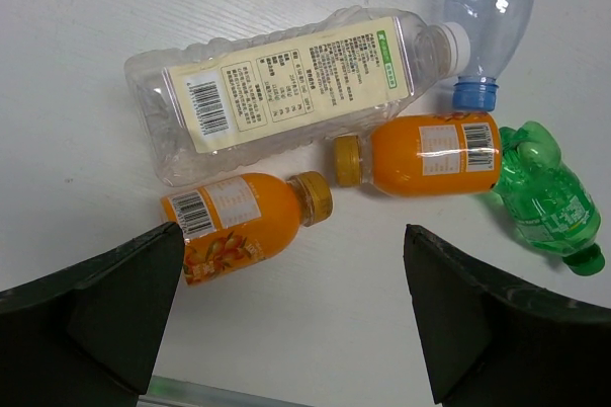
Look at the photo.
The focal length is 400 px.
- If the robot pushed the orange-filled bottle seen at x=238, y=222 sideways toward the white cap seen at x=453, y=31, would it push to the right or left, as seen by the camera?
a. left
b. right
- b
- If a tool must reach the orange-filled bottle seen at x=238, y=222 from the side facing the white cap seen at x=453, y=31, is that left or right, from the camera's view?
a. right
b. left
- a
